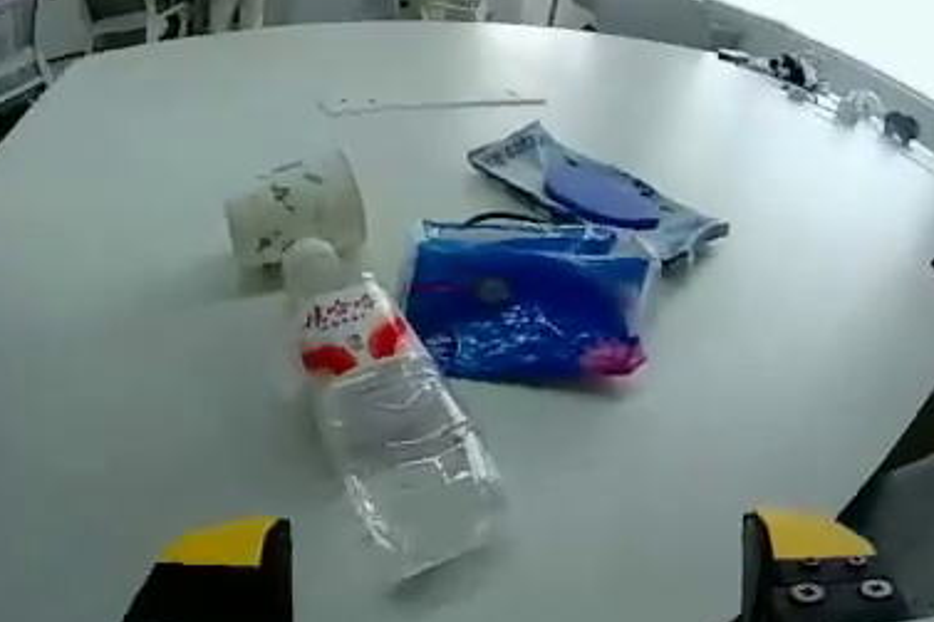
Looking at the picture, what's the actual width of the red-and-white label?
[A] 1.7 in
[B] 2.7 in
[C] 4.5 in
Answer: [A] 1.7 in
Work out how far the red-and-white label is from the camera's viewpoint.
[A] 4.0 in
[B] 8.0 in
Answer: [B] 8.0 in
